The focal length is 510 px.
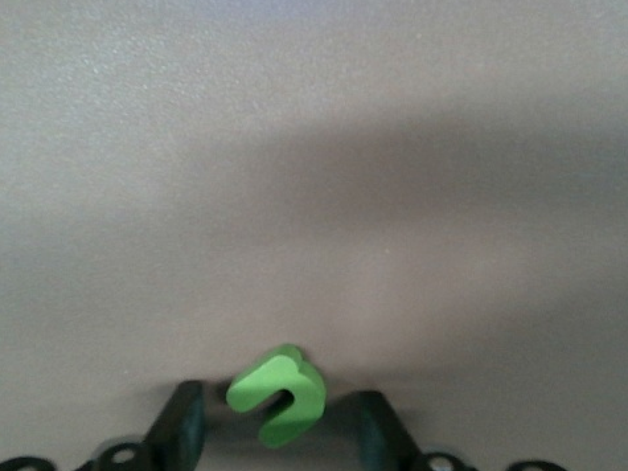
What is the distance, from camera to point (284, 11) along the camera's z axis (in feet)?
0.43

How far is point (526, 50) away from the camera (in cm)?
12.7

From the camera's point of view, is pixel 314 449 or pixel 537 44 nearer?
pixel 537 44

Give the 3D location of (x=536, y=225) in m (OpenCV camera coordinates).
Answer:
(0.060, -0.003, 0.137)

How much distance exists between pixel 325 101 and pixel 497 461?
0.12 meters

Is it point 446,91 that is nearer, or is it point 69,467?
point 446,91

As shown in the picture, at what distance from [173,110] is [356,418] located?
103mm

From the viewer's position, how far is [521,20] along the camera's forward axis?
126 mm

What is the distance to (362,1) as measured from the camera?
0.13 meters

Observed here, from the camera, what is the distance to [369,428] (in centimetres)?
13.5

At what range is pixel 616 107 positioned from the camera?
129mm

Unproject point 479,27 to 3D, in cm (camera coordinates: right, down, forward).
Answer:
(4.2, -5.3, 12.7)

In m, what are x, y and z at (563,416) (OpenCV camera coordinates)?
(0.073, 0.053, 0.148)

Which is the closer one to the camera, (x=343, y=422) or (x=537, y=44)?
(x=537, y=44)

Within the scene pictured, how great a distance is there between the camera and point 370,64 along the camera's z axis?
0.430 ft

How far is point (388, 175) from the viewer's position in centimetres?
13.7

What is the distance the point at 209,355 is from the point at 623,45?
0.457ft

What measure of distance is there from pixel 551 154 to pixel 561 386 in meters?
0.07

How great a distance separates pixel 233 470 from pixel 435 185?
4.21 inches

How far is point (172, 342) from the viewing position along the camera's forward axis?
15.3 cm

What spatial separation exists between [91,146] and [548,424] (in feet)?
0.50
